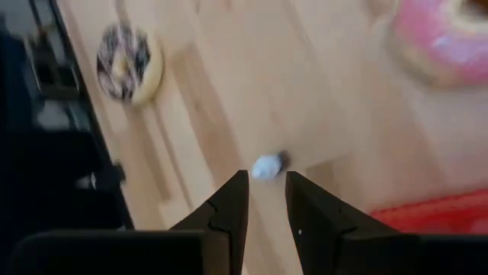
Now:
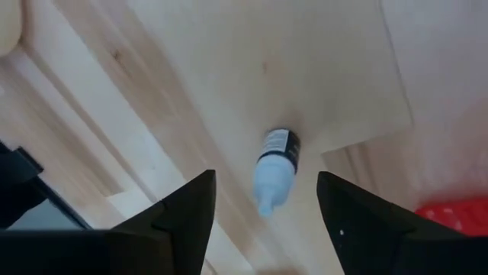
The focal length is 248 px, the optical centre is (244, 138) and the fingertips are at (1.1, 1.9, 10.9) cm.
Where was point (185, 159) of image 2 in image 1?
[220, 170]
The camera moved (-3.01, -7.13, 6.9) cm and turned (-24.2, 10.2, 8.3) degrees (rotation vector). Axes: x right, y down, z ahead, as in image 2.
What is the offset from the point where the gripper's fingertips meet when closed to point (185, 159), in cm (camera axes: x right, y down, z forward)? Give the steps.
In image 1: (220, 170)
Lens distortion: small
Without the rotation = (220, 170) rotated by (24.2, -10.2, -8.3) degrees = (169, 69)
Disparity in y = 69 − 159 = -90 px
Pixels from centre = 69 − 138 = -69 px
Depth = (focal length × move down − pixels from centre × move ahead) / disparity = (248 × (-7.13) − (-69) × 6.9) / (-90) = (-1768.24 − (-476.1)) / (-90) = -1292.14 / (-90) = 14.4 cm
Right of the camera = (x − centre x) × depth / focal length = (185 − 244) × 14.4 / 248 = -3.4 cm
Down from the camera = (y − centre y) × depth / focal length = (159 − 138) × 14.4 / 248 = 1.2 cm
Offset = (right, down, depth) − fingertips = (-3.4, 1.2, 14.4) − (1.1, 1.9, 10.9) = (-4.5, -0.7, 3.5) cm
Between the fingers? no
